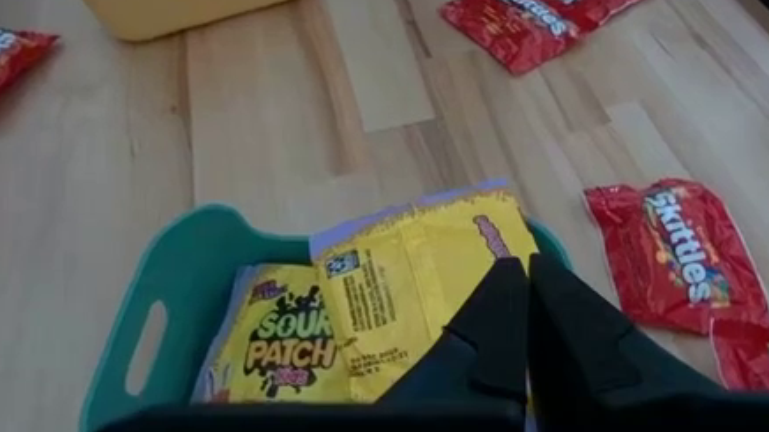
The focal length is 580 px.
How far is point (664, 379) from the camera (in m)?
0.06
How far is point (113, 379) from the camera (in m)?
0.18
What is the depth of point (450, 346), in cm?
6.9
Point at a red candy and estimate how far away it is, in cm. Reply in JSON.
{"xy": [526, 16], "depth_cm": 36.9}
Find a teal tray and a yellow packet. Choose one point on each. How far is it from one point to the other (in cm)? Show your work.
Teal tray: pixel (209, 242), depth ~ 22.5 cm
Yellow packet: pixel (404, 260), depth ~ 20.6 cm
Gap in the image plane ~ 7.9 cm
Depth gap = 22.5 - 20.6 = 1.9 cm
Total distance = sqrt(gap in the image plane**2 + depth gap**2) = sqrt(7.9**2 + 1.9**2) = 8.1 cm
